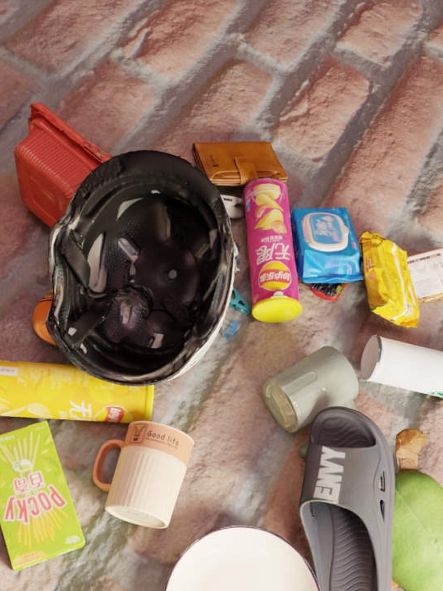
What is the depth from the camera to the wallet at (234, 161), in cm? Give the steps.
Edges: (195, 164), (281, 164)
True size parallel to the image plane ~ 13.3 cm
Apparent size = 281 - 195 = 86 px
Focal length ~ 750 px
Depth = focal length * true size / apparent size = 750 * 13.3 / 86 = 116.0 cm
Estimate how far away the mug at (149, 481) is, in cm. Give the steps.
Edges: (154, 422), (123, 520)
True size parallel to the image plane ~ 12.6 cm
Apparent size = sqrt((154 - 123)**2 + (520 - 422)**2) = 103 px
Depth = focal length * true size / apparent size = 750 * 12.6 / 103 = 91.7 cm
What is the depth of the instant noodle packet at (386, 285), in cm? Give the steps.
Edges: (378, 234), (395, 324)
True size parallel to the image plane ~ 13.5 cm
Apparent size = sqrt((395 - 378)**2 + (324 - 234)**2) = 92 px
Depth = focal length * true size / apparent size = 750 * 13.5 / 92 = 110.1 cm
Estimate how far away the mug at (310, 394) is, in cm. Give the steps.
Edges: (270, 412), (355, 370)
True size parallel to the image plane ~ 12.8 cm
Apparent size = sqrt((355 - 270)**2 + (412 - 370)**2) = 95 px
Depth = focal length * true size / apparent size = 750 * 12.8 / 95 = 101.1 cm
